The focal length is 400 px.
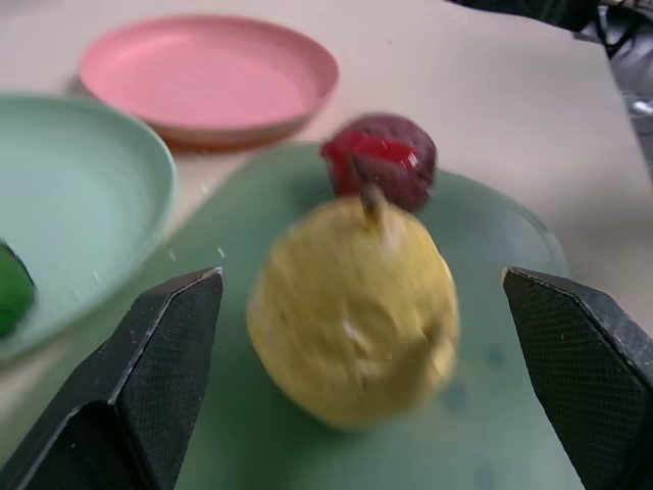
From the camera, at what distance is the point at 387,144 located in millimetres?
207

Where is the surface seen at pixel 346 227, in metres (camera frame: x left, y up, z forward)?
(-0.005, 0.006, 0.110)

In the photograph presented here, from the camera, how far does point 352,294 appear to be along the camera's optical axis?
0.10 m

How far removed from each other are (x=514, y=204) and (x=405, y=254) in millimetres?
190

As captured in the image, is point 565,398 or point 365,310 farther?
point 365,310

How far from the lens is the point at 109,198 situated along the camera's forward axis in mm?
223

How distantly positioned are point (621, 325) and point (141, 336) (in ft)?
0.26

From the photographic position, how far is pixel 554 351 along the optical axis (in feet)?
0.26

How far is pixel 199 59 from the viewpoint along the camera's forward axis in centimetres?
36.3

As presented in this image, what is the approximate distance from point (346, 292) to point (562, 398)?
0.05 m

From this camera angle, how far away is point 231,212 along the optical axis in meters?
0.23

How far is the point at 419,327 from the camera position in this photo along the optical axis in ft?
0.36

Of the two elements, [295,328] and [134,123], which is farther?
[134,123]

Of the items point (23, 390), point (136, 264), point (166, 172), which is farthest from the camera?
point (166, 172)

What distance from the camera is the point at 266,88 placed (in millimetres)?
342

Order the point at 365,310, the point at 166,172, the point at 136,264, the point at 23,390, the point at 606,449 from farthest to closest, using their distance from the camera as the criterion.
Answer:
1. the point at 166,172
2. the point at 136,264
3. the point at 23,390
4. the point at 365,310
5. the point at 606,449

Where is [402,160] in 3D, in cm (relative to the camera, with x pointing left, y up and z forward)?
(-3.8, 4.4, 20.4)

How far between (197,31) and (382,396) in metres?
0.38

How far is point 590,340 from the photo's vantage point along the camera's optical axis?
6.9 cm

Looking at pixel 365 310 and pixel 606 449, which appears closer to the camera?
pixel 606 449

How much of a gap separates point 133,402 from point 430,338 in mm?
80

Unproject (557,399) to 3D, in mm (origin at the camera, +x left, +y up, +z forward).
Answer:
(-46, -30, 79)

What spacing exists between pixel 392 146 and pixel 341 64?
9.40 inches
